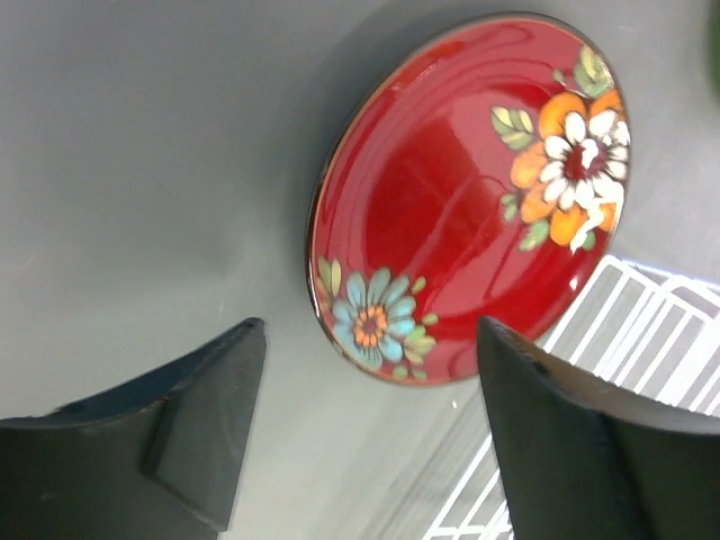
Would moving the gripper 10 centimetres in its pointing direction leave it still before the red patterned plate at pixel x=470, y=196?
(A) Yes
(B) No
(B) No
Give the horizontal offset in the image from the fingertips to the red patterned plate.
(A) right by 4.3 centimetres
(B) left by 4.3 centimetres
(A) right by 4.3 centimetres
